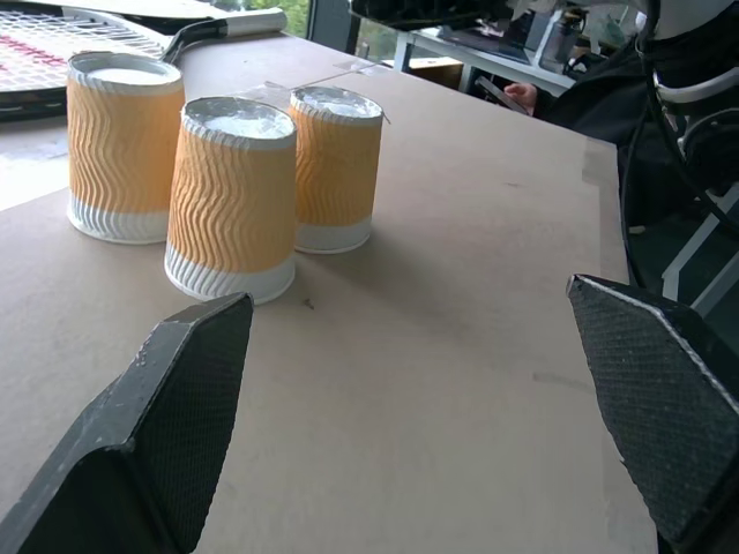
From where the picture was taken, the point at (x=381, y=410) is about 20 centimetres away.
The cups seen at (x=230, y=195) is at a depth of 20 centimetres.
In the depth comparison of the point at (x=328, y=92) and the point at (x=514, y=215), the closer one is the point at (x=328, y=92).
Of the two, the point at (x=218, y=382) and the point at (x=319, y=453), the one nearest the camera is the point at (x=218, y=382).
